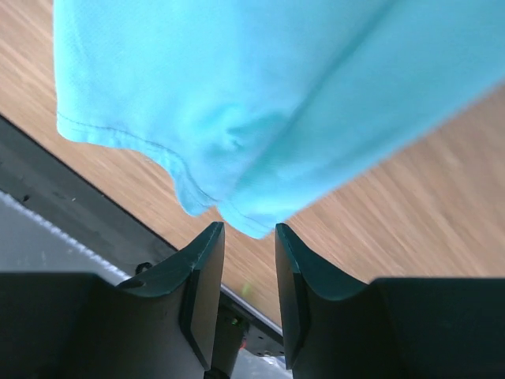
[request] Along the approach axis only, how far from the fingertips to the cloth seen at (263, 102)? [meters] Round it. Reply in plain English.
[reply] The approach-axis offset between the TCP and the cloth seen at (263, 102) is 0.07 m.
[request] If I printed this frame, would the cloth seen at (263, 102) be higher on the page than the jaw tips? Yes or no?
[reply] Yes.
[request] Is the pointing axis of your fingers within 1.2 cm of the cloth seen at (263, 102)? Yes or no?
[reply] no
